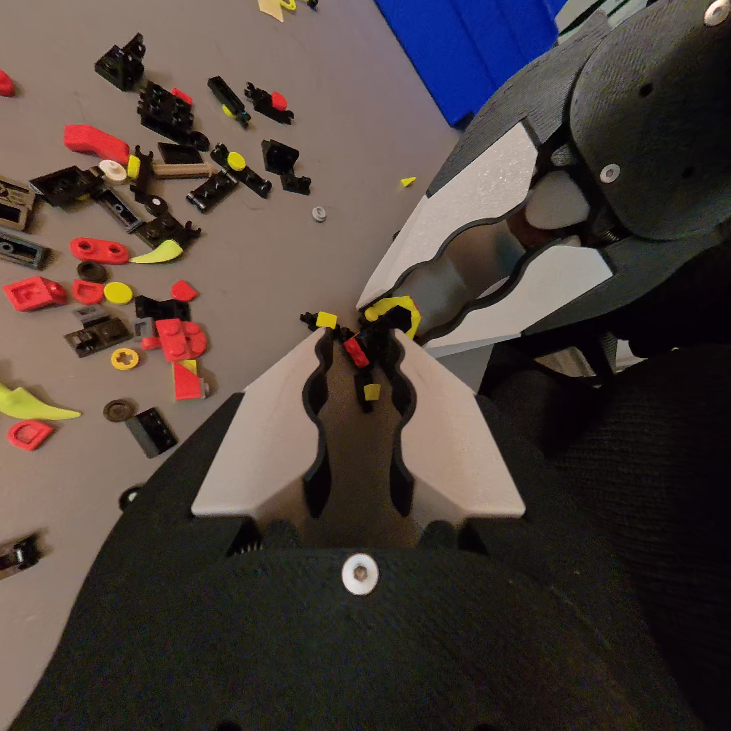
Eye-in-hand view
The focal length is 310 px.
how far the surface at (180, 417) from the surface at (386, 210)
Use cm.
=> 19.2 cm.
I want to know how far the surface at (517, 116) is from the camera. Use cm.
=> 11.4 cm.
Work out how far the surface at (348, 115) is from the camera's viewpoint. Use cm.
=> 21.9 cm.
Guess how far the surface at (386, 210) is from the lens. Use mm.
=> 225 mm.
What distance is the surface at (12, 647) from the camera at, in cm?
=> 8.3 cm.
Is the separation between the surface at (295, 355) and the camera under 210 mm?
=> Yep.
